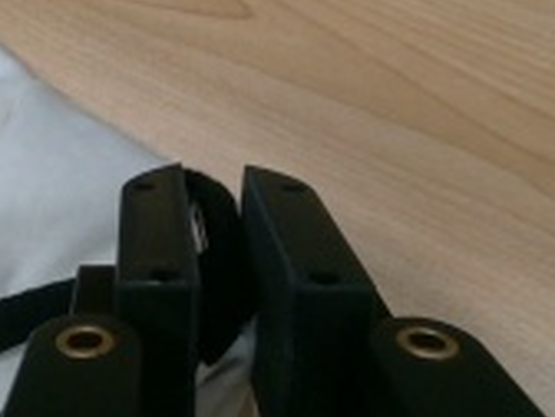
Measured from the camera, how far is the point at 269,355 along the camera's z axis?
86 mm

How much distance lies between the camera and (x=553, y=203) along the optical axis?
0.505ft

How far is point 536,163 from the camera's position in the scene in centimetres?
15.7

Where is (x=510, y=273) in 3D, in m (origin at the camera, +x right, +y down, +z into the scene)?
(0.043, 0.012, 0.147)

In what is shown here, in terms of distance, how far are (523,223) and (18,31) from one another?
0.117 meters

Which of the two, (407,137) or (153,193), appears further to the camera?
(407,137)

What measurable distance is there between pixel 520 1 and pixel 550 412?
9.2 cm

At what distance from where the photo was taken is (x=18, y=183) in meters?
0.122

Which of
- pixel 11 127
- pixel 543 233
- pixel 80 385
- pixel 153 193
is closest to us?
pixel 80 385

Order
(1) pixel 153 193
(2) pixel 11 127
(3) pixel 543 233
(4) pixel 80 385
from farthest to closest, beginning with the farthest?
(3) pixel 543 233 → (2) pixel 11 127 → (1) pixel 153 193 → (4) pixel 80 385

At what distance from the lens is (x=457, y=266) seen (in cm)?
14.6

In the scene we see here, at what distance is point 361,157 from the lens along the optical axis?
154 millimetres

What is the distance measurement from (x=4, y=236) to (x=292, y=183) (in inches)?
2.01

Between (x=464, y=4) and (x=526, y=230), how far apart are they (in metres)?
0.056

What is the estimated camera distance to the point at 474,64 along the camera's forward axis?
16.7cm

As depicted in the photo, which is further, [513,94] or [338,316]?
[513,94]

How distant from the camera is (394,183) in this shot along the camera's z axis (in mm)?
152

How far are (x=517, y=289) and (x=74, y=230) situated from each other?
0.273 ft

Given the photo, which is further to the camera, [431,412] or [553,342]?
[553,342]

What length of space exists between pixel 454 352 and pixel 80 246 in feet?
0.225

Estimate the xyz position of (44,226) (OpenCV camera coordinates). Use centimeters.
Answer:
(-4.0, 0.3, 12.0)

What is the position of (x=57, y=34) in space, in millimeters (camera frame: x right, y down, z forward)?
(-51, -41, 161)

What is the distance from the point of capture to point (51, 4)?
0.540 ft
